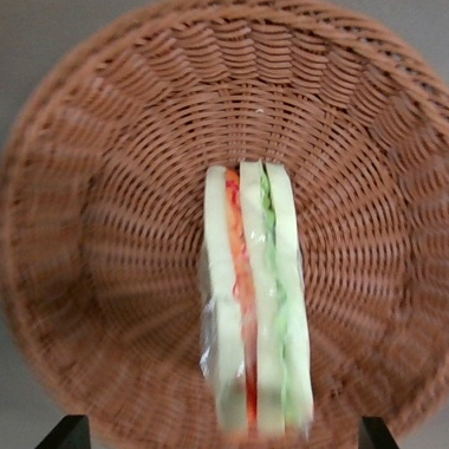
If the right half of the photo were blacked out, could you still see the part of the basket located at 93,164? Format: JSON
Answer: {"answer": "yes"}
Which side of the frame, right or left, is free of the basket located at 93,164? Format: JSON
Answer: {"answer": "right"}
